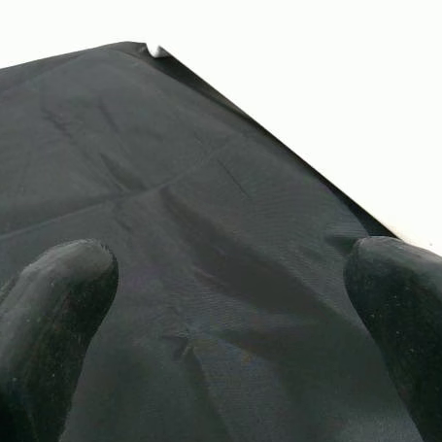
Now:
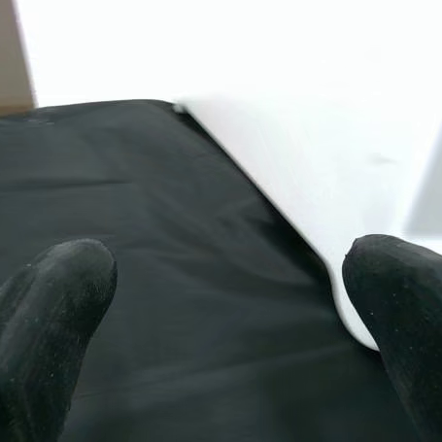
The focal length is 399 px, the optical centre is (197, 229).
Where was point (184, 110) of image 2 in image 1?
[161, 51]
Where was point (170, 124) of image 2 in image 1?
[155, 80]
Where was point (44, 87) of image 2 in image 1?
out of view
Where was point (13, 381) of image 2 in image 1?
on the gripper
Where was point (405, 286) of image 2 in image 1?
on the gripper
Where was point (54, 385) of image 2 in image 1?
on the gripper
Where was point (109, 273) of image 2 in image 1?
on the gripper
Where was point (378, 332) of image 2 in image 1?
on the gripper
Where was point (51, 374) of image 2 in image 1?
on the gripper
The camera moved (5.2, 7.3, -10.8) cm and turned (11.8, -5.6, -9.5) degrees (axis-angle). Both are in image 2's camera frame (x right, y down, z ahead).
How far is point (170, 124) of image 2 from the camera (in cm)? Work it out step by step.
Same point in image 1: (155, 80)
Lens distortion: small
With the camera's turn undone = (155, 80) rotated by (-11.8, 5.6, 9.5) degrees = (212, 167)
Shift in y = 167 - 124 = 43 px
Pixels from centre = 167 - 229 = -62 px
Depth = (focal length * move down - pixels from centre * move ahead) / shift = (399 * 7.3 - (-62) * (-10.8)) / 43 = (2912.7 - 669.6) / 43 = 2243.1 / 43 = 52.2 cm
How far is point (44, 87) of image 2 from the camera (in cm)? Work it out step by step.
Same point in image 1: out of view, so can't triangulate
Depth ≈ 58.4 cm
